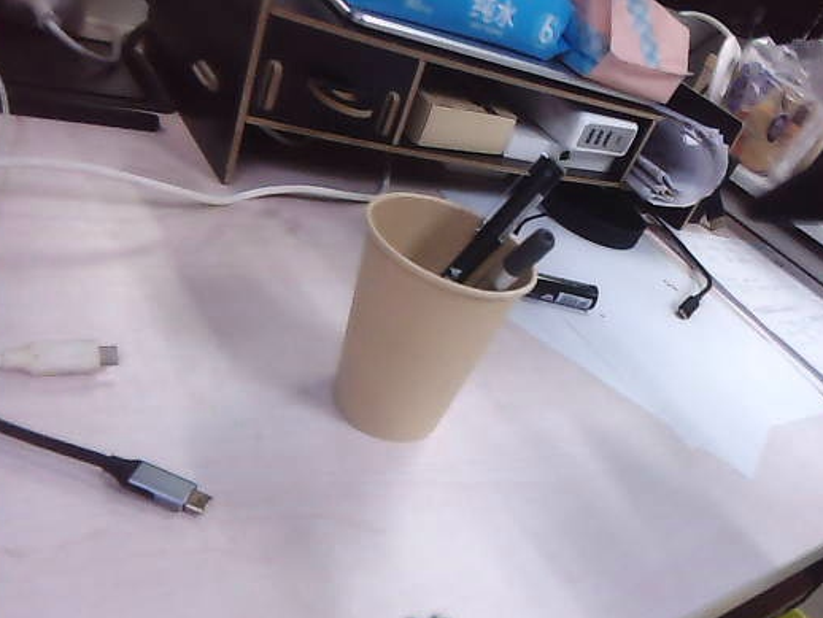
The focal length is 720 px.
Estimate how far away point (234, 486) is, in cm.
27.3
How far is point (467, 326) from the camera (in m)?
0.285
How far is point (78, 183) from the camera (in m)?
0.386
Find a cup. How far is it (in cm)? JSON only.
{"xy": [421, 329], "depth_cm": 28.5}
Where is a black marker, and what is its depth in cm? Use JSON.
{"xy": [542, 178], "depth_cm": 30.0}
